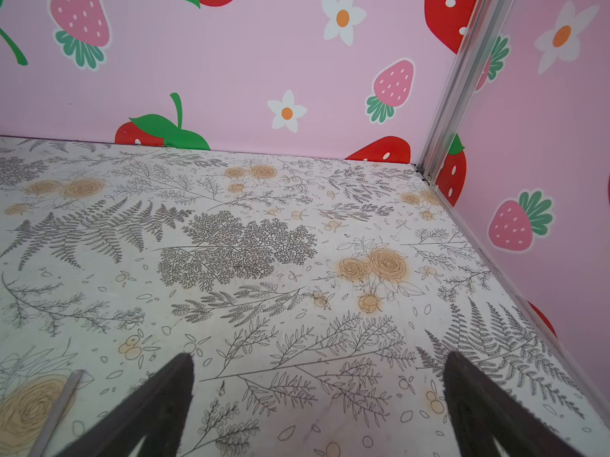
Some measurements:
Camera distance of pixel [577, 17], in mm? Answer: About 246 mm.
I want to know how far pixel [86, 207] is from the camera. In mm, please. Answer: It's about 295 mm away.
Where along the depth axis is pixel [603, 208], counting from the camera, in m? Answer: Somewhere near 0.225 m.
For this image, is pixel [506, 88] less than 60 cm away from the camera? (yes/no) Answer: Yes.
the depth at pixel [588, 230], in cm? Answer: Close to 23.8 cm.
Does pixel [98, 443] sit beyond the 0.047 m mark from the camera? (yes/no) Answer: Yes.
